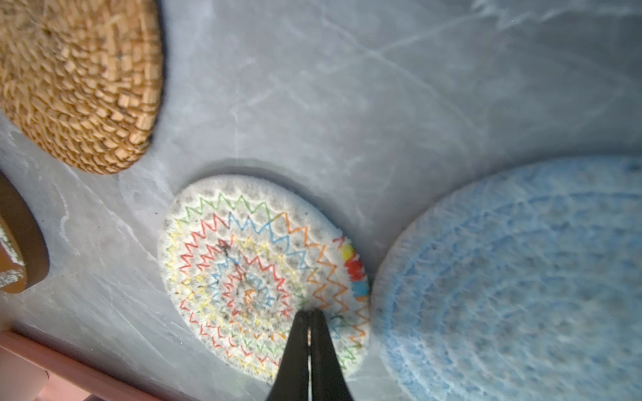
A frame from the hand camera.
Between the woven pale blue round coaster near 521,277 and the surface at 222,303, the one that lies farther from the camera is the surface at 222,303.
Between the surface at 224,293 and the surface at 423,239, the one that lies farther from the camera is the surface at 224,293.
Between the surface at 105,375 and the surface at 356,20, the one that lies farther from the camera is the surface at 105,375.
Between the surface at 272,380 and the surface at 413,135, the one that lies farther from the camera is the surface at 272,380.
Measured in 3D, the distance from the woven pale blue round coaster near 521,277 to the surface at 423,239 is 1.3 inches.
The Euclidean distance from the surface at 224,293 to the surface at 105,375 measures 7.4 inches.
